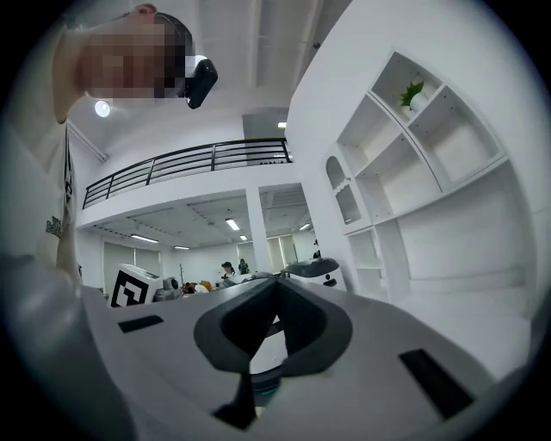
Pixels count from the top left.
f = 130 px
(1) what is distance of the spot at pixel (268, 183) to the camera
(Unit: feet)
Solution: Somewhere near 7.3 feet.
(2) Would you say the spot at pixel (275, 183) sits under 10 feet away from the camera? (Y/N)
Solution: Y
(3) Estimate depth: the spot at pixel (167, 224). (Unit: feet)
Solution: I'd estimate 10.9 feet.
